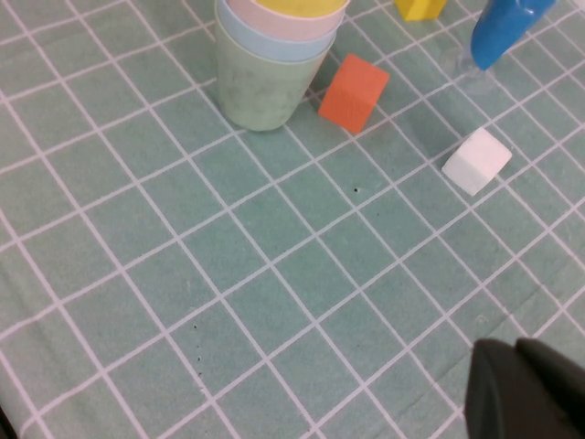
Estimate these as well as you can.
In the camera image, the light blue cup located at (x=283, y=50) is absent from which side of the white block located at (x=478, y=160): right or left? Answer: right
To find the light blue cup located at (x=283, y=50) in the image after spotting the white block located at (x=478, y=160), should I look right or left? Answer: left
For someone facing the camera, would it be right to tell them the pale green cup located at (x=260, y=91) is on their right compared to the orange block located at (x=350, y=100)? Answer: yes
